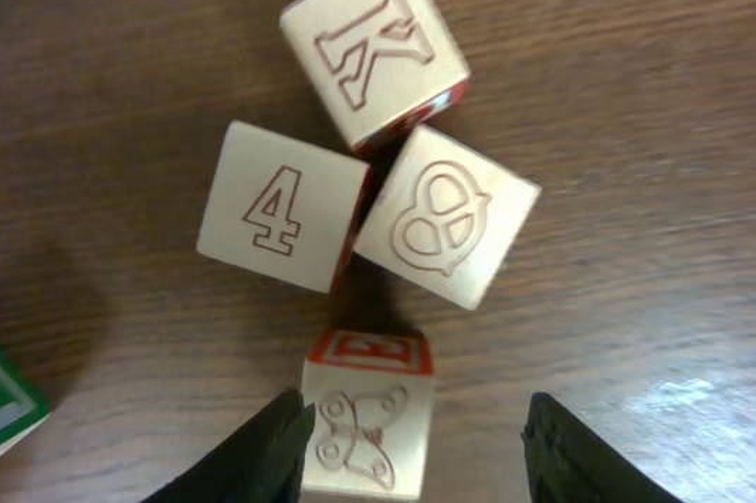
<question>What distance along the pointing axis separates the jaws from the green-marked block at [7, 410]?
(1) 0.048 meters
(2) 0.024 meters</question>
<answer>(2)</answer>
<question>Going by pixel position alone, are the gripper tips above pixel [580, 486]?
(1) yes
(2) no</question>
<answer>(1)</answer>
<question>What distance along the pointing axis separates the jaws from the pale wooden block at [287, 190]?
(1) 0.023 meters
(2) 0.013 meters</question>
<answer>(1)</answer>
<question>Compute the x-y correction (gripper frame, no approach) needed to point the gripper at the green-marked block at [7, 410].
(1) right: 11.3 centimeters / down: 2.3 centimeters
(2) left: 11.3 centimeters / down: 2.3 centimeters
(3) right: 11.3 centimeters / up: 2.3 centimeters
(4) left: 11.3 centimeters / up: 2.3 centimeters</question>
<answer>(2)</answer>
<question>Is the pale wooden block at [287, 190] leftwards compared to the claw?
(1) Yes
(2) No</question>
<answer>(1)</answer>
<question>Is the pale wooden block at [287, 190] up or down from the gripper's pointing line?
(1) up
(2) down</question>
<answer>(1)</answer>
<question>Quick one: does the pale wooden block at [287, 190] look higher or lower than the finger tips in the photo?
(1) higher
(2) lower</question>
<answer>(1)</answer>
